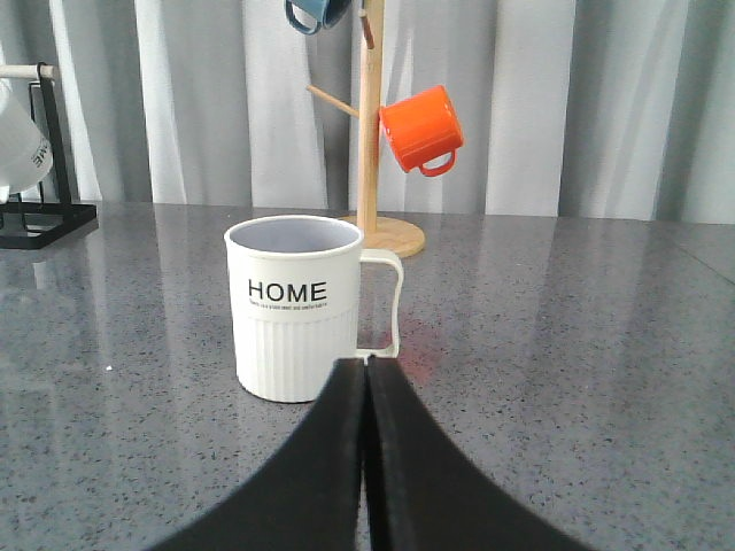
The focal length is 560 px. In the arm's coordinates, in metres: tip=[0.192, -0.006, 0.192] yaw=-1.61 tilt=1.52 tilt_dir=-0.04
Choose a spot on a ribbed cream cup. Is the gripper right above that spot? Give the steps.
Ribbed cream cup: at (301, 307)
Spot straight below the gripper: below the image
Gap right in the image: about -0.037 m
Gap up in the image: about 0.181 m
Image right, in the arm's axes = (cos(yaw), sin(yaw)) = (cos(-1.61), sin(-1.61)) = (-0.039, -0.999)
Image up, in the arm's axes = (-sin(yaw), cos(yaw)) = (0.999, -0.039)
Move = gap right * image right + gap up * image up = -0.037 * (-0.039, -0.999) + 0.181 * (0.999, -0.039) = (0.182, 0.030) m
Goal = tip + move = (0.192, -0.006) + (0.182, 0.030) = (0.374, 0.024) m
Distance to move = sqrt(0.182^2 + 0.030^2) = 0.184 m
Lined up (within 0.02 m)? 0.184 >= 0.02, so no
